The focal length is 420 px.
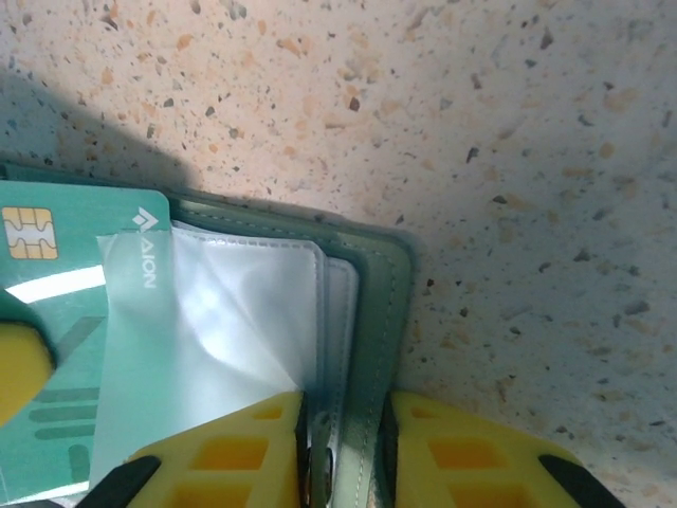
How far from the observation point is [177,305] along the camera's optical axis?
92 mm

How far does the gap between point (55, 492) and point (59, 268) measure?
0.065 m

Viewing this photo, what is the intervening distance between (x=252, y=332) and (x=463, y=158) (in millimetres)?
54

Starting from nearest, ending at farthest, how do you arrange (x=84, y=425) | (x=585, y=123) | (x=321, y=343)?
(x=585, y=123) → (x=321, y=343) → (x=84, y=425)

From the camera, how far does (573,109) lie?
0.062 m

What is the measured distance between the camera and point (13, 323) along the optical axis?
9.2 cm

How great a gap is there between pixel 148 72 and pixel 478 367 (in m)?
0.090

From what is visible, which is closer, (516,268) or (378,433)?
(516,268)

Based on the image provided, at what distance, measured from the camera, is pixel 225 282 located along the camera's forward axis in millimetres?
87

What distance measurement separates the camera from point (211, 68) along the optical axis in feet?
0.260

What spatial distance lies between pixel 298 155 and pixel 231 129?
1.5 cm

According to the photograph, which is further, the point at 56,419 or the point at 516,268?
the point at 56,419

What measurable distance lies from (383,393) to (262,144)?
0.057 m

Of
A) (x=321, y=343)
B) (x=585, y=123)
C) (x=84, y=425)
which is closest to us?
(x=585, y=123)

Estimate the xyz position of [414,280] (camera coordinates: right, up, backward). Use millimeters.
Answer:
(14, -4, -80)

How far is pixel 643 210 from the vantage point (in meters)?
0.063

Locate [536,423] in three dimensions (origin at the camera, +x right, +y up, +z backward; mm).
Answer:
(39, -33, -82)

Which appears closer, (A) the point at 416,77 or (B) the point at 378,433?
(A) the point at 416,77

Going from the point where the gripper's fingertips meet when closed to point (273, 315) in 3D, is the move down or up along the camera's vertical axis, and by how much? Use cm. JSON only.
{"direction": "up", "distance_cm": 2.3}

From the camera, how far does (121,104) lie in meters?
0.089

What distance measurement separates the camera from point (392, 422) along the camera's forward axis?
0.075 metres

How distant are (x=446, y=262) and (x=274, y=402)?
0.144 feet

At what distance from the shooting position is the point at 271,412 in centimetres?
8.0

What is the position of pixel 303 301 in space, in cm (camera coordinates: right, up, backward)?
(-0.7, -0.8, -8.2)

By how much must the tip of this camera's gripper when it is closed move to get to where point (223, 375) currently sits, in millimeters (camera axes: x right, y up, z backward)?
(-28, 8, 0)

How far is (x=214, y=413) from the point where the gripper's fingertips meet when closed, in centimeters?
3.2

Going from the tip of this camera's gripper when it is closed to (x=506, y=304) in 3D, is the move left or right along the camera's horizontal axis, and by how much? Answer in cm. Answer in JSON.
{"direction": "right", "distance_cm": 2.9}
